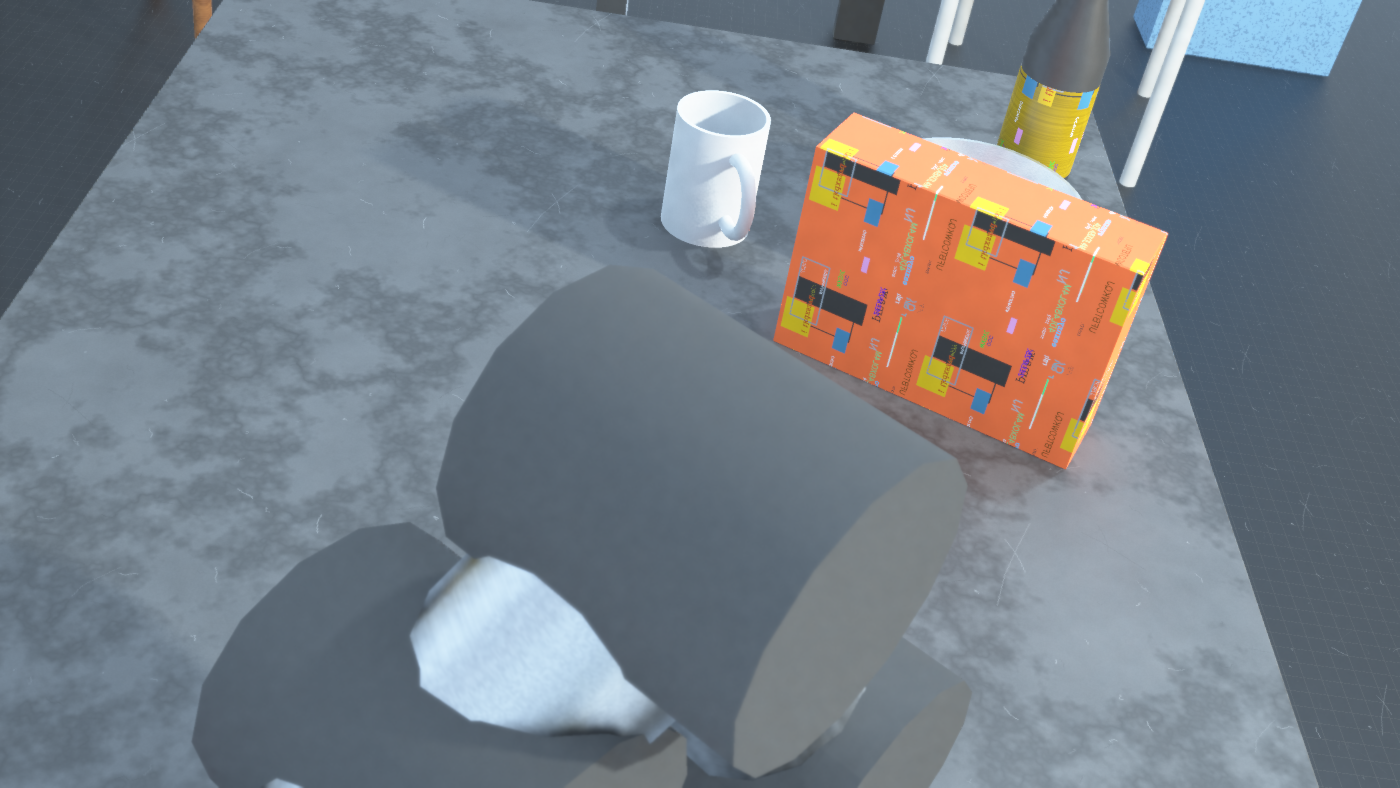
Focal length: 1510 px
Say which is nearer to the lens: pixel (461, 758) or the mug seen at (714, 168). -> pixel (461, 758)
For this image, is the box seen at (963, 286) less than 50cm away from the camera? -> no
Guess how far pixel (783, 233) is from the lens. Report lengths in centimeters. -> 110.9cm
